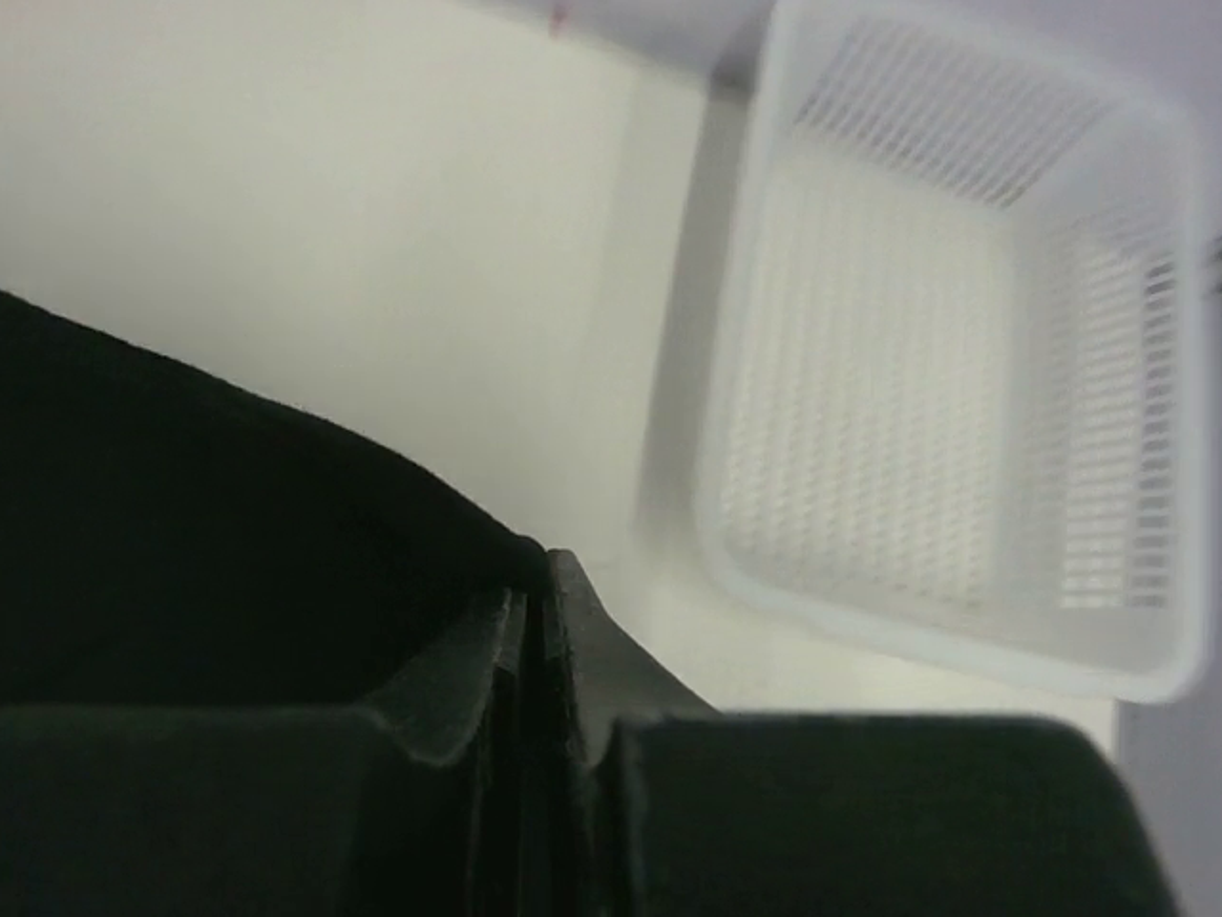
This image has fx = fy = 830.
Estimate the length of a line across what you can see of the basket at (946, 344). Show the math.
True span ≈ 26.9 cm
Edges: (722, 307), (1211, 381)
Apparent span = √((1211 − 722)² + (381 − 307)²) = 495 px
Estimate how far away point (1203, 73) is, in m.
0.47
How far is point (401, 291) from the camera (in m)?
0.45
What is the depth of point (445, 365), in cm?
45.0
